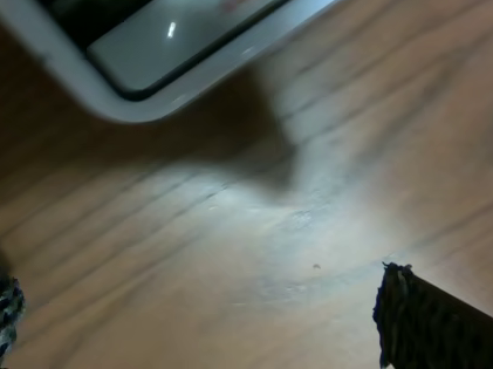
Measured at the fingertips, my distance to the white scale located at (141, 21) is 66 millimetres.
